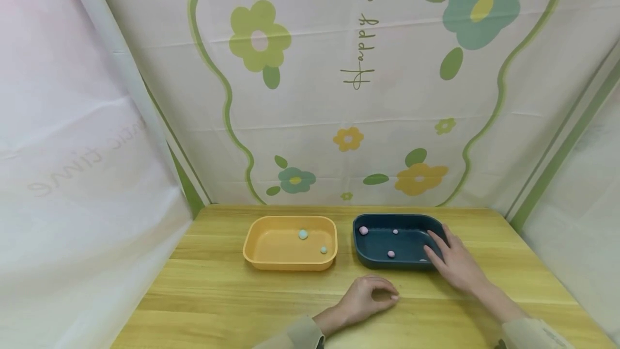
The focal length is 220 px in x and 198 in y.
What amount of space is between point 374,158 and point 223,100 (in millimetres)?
434

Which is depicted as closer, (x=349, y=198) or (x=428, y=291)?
(x=428, y=291)

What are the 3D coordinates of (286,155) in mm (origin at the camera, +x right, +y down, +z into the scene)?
(-70, -64, 650)

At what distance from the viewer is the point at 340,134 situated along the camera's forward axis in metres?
0.596

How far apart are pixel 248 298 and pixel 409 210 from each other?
56.1 centimetres

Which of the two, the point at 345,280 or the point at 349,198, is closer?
the point at 345,280

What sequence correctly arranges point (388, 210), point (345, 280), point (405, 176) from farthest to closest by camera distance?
1. point (388, 210)
2. point (405, 176)
3. point (345, 280)

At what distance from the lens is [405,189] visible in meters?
0.715

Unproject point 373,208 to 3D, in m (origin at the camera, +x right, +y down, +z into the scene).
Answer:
(0.216, 0.128, 0.771)

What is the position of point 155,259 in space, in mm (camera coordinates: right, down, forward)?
(-411, 250, 597)

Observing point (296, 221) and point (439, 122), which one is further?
point (296, 221)

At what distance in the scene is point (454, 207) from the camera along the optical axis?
29.85 inches

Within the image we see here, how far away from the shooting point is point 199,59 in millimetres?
494

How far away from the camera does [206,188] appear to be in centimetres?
79.1

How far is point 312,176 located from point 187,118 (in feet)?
1.286

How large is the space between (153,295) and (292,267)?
0.348 metres

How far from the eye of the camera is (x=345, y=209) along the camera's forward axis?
0.770 meters

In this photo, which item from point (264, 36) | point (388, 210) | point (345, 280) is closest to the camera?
point (264, 36)

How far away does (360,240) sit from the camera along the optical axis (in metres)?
0.669

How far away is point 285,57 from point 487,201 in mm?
762

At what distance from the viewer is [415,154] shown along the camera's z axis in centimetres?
62.2

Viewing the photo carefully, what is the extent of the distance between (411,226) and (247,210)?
0.544 m

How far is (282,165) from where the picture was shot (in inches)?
26.74
